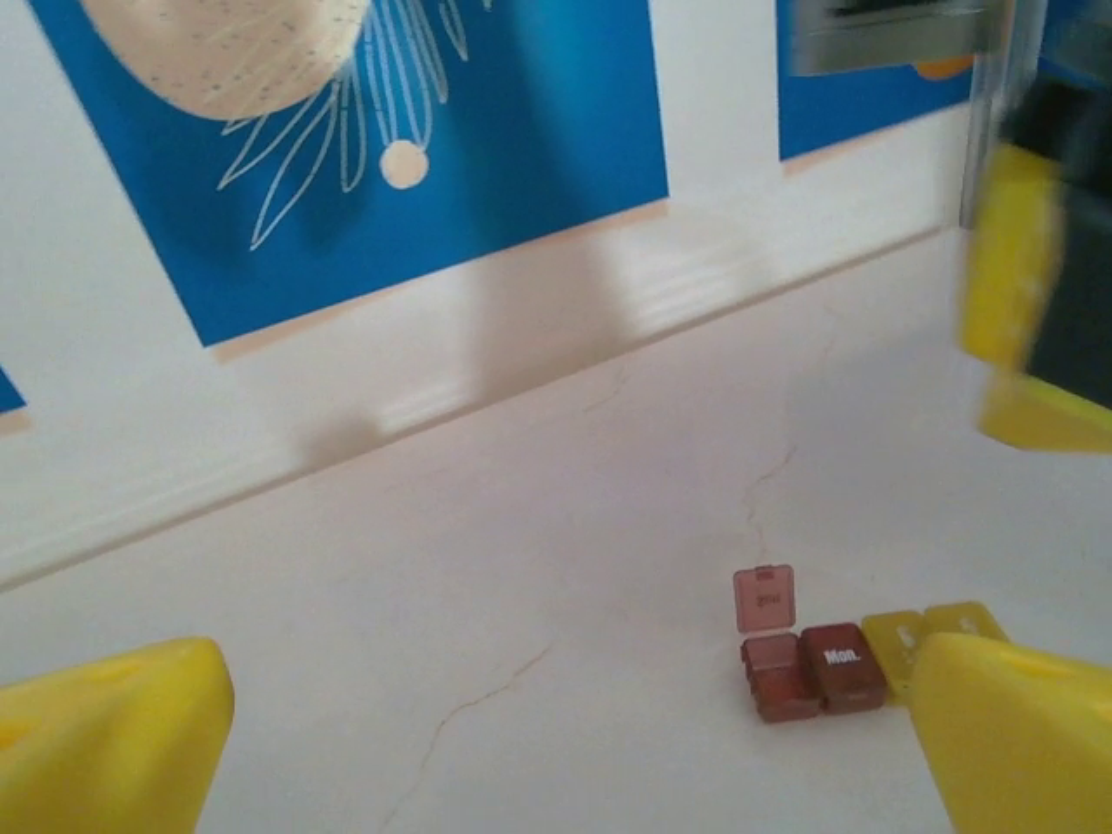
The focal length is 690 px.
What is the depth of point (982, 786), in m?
0.079
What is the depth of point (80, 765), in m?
0.068
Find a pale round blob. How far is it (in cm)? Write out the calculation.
Pixel: (403, 164)
Edge pixels: (387, 182), (420, 148)
Size in the image = √((420 − 387)² + (182 − 148)²) = 47 px
Physical size ≈ 3.6 cm
Depth = focal length × physical size / size in the image = 690 × 3.6 / 47 = 52.9 cm
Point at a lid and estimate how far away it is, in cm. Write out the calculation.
Pixel: (761, 589)
Edge pixels: (735, 601), (792, 596)
Size in the image = √((792 − 735)² + (601 − 596)²) = 57 px
Physical size ≈ 2.7 cm
Depth = focal length × physical size / size in the image = 690 × 2.7 / 57 = 32.7 cm
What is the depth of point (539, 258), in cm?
60.4
